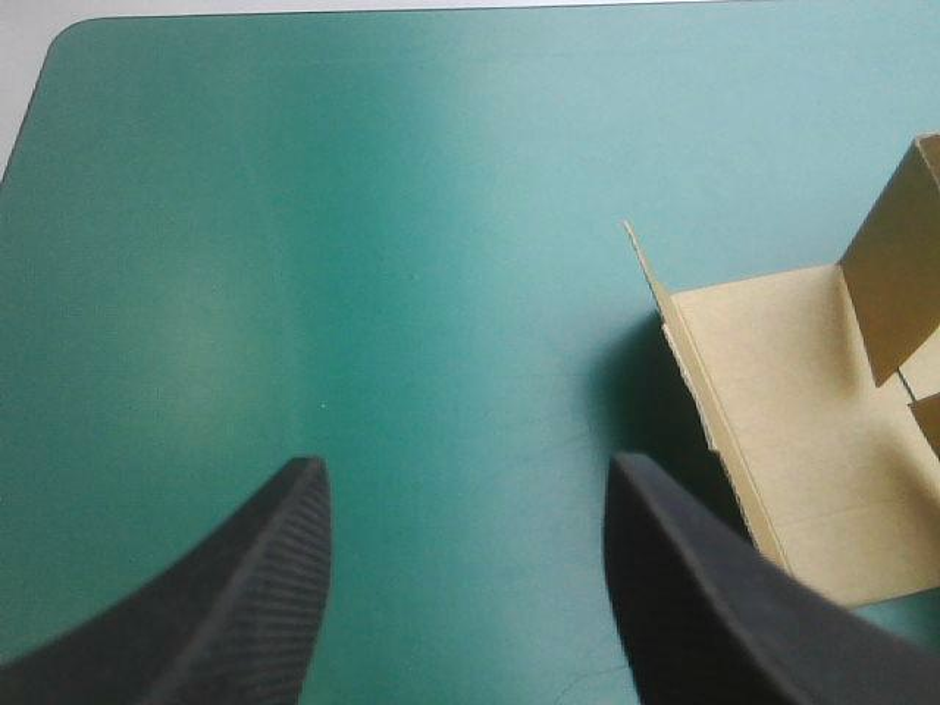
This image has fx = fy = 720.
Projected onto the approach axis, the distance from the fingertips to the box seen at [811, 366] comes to 25.0 centimetres.
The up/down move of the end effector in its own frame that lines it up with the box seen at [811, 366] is 9.0 centimetres down.
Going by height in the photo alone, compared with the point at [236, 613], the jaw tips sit higher.
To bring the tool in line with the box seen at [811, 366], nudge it right.
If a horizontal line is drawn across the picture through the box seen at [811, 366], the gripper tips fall below it.
